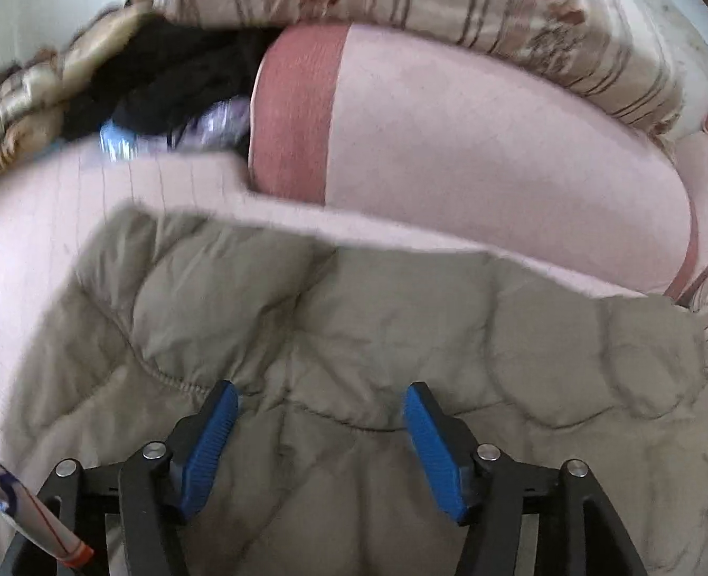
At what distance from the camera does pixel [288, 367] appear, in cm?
Approx. 13.3 cm.
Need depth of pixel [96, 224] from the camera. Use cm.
Approx. 25.2 cm.
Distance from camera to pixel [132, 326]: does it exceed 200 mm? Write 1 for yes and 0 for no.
0
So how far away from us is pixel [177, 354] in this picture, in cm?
Approx. 11.2 cm.
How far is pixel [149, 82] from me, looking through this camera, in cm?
Approx. 33.7 cm.
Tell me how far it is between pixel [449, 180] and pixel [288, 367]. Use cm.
Approx. 28.5 cm.
